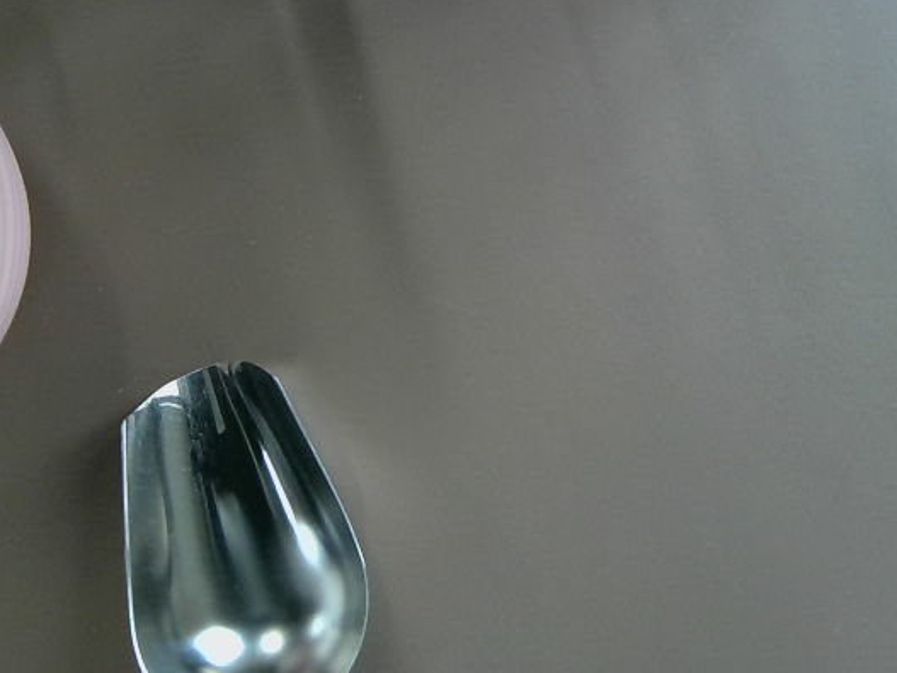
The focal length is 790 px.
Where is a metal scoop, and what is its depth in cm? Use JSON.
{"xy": [245, 566], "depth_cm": 32.9}
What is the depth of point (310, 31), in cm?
36.9
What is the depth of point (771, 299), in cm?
37.2
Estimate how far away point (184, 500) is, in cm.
33.3
